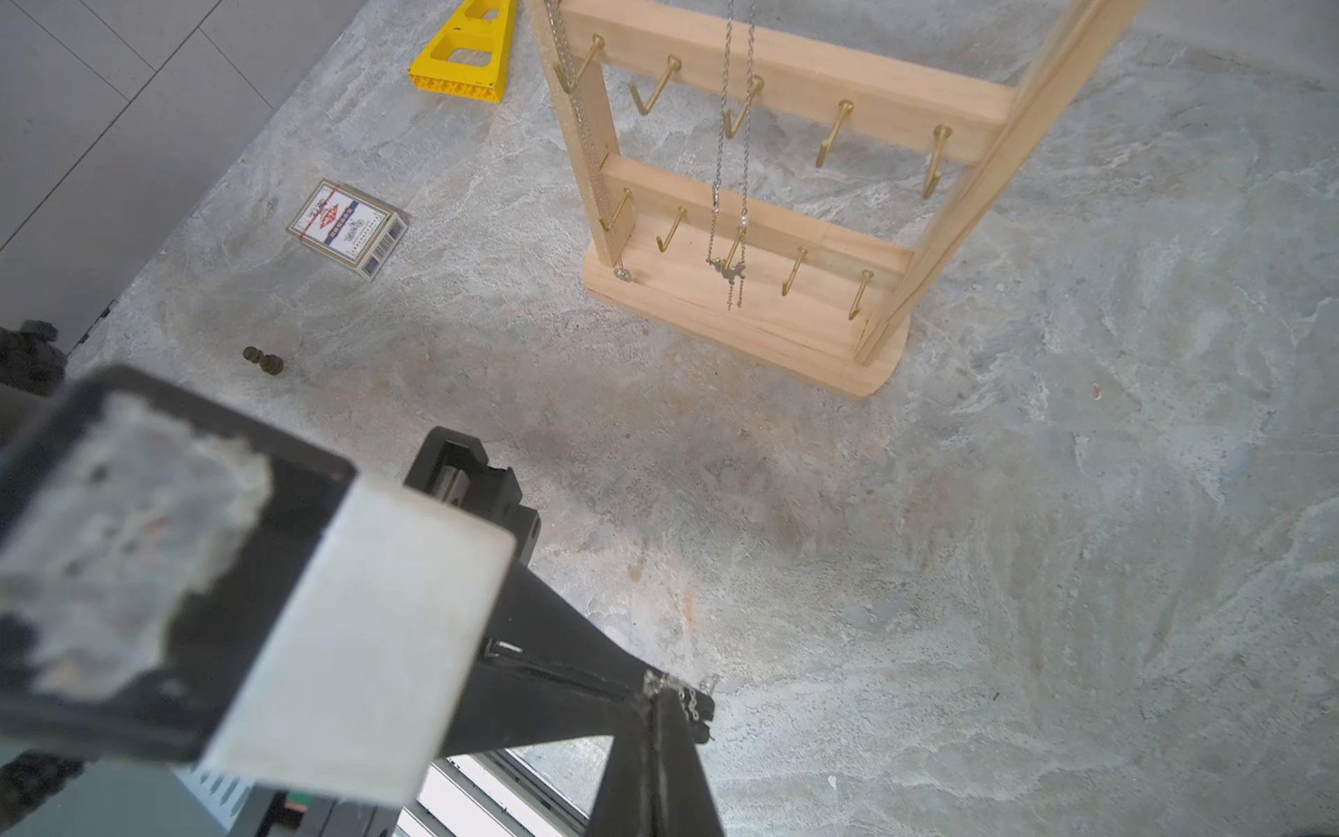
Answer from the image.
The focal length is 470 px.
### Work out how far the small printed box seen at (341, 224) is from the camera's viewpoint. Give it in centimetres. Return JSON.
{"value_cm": 42.6}

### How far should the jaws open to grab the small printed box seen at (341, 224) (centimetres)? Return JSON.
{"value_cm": 6.3}

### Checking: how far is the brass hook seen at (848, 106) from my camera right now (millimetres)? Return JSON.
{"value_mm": 197}

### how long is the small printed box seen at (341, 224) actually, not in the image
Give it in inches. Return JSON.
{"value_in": 3.7}

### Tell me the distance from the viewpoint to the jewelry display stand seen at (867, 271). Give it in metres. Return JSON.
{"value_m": 0.281}

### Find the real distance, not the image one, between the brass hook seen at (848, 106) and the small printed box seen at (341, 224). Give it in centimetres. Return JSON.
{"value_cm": 43.2}

